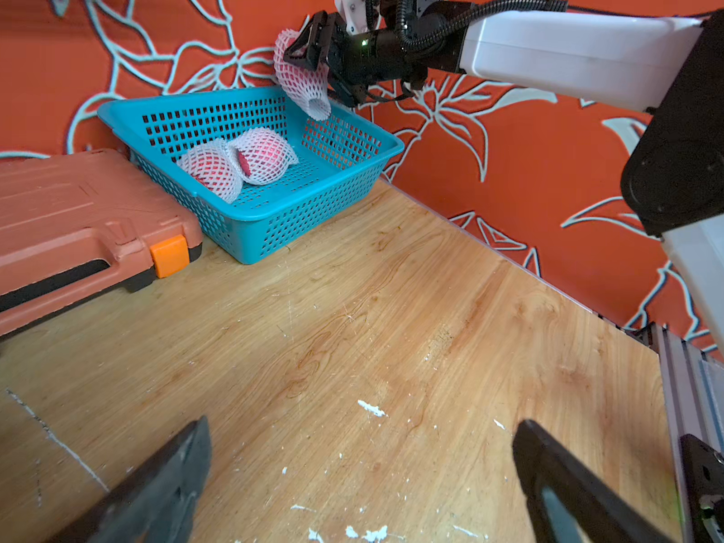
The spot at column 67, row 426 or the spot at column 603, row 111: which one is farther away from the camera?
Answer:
The spot at column 603, row 111
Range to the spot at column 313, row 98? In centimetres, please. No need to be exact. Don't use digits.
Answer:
Forty-seven centimetres
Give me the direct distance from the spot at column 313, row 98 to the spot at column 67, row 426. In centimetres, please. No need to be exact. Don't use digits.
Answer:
Forty-five centimetres
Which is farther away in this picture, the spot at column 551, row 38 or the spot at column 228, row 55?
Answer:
The spot at column 228, row 55
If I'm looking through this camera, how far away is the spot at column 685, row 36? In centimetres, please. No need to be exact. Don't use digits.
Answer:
Twenty-two centimetres
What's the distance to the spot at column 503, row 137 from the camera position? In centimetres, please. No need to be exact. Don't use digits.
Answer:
Fifty-four centimetres
